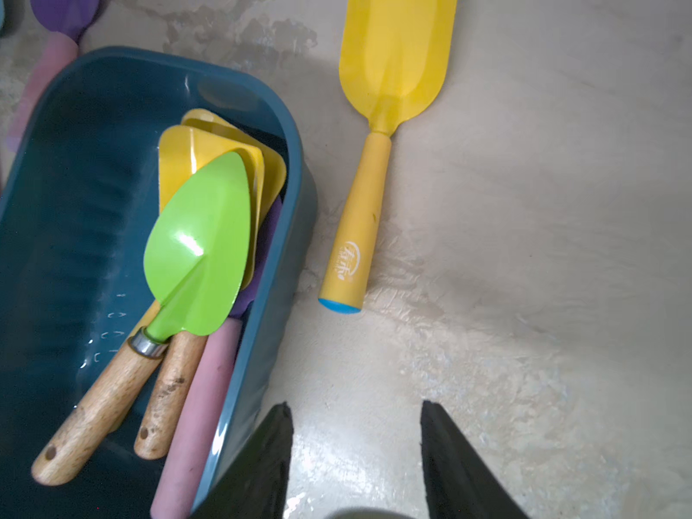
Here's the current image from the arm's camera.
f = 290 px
Query: From where this photo was taken, how far away is the green-bladed shovel at (x=200, y=242), in cm?
Result: About 17.4 cm.
Query: need distance the green-bladed shovel at (x=200, y=242) to the storage box at (x=56, y=225)
(Unit: cm)
Result: I get 9.9 cm.
Query: How far from the camera would you say the yellow shovel at (x=393, y=67) is, in cm?
Result: I'd say 19.2 cm.
